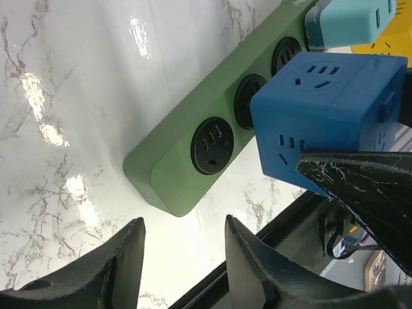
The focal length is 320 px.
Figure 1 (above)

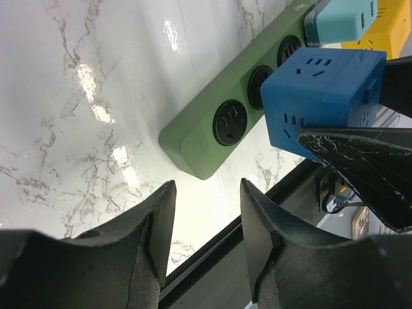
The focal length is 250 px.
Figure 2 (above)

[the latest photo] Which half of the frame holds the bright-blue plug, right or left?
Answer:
Right.
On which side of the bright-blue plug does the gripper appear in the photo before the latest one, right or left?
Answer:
Left.
